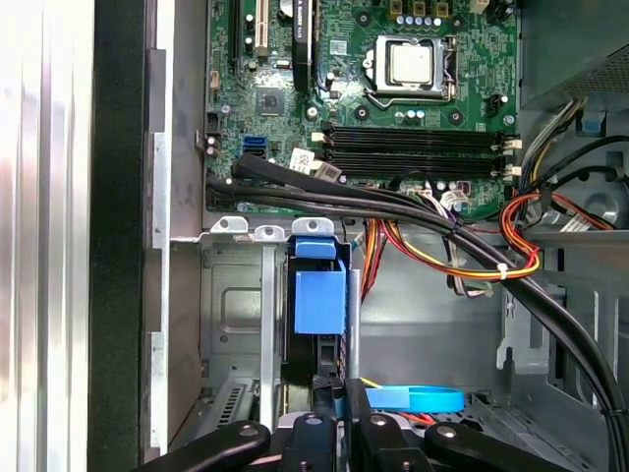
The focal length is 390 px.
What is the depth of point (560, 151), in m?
0.32
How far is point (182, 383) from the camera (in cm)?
24.2
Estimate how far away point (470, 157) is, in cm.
30.3
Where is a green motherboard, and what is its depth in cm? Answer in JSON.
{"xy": [241, 86], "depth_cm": 29.7}
